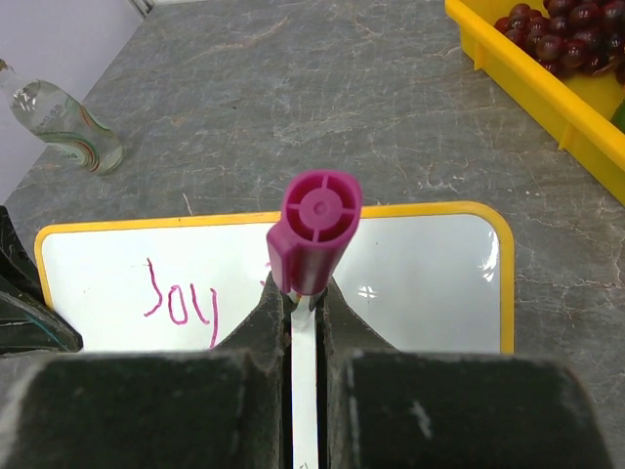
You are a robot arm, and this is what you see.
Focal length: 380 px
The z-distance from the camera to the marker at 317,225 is 0.062 metres.
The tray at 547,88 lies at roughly 0.284 metres from the camera.
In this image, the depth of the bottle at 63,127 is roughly 0.465 metres.
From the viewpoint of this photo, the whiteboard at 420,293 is 0.182 metres away.
